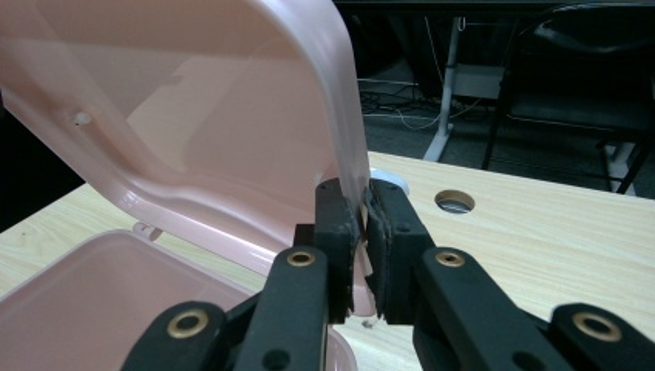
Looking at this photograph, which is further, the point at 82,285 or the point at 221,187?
the point at 82,285

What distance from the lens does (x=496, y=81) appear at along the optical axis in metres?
1.45

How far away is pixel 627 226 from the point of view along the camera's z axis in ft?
1.24

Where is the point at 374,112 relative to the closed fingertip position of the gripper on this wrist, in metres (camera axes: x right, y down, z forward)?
(0.282, -0.452, 1.940)

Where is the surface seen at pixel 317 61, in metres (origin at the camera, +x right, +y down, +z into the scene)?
(-0.002, -0.026, 0.071)

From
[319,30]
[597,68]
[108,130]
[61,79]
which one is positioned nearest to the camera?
[319,30]

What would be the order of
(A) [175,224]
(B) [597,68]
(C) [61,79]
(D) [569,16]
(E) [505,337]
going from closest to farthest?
(E) [505,337] < (C) [61,79] < (A) [175,224] < (D) [569,16] < (B) [597,68]

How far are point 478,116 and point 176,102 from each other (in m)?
1.96

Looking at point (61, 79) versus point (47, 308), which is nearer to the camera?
point (61, 79)

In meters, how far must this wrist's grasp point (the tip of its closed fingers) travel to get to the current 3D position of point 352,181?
0.02

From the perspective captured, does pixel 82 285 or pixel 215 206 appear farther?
pixel 82 285

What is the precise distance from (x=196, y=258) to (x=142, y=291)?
0.381 ft

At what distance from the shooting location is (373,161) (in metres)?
0.53

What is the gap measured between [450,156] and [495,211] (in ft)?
4.12

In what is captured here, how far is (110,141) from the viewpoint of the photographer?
21.5 cm

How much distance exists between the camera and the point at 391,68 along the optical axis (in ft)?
6.95

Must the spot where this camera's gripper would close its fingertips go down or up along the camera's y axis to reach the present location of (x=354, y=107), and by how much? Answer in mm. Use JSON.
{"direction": "up", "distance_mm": 26}

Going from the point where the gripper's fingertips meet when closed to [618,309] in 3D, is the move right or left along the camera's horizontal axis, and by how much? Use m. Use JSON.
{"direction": "right", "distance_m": 0.255}

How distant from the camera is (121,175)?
0.23 meters

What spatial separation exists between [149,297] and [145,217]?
8.3cm

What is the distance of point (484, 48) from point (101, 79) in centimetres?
167.6

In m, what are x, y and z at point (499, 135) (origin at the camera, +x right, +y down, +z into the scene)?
(0.892, -0.257, 1.727)

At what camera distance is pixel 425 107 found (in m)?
2.03

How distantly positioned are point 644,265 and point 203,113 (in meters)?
0.43

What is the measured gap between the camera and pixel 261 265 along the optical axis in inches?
7.84

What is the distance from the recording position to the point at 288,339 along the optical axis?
5.0 cm

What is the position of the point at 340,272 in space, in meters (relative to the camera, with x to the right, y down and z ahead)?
(0.003, 0.020, 0.077)
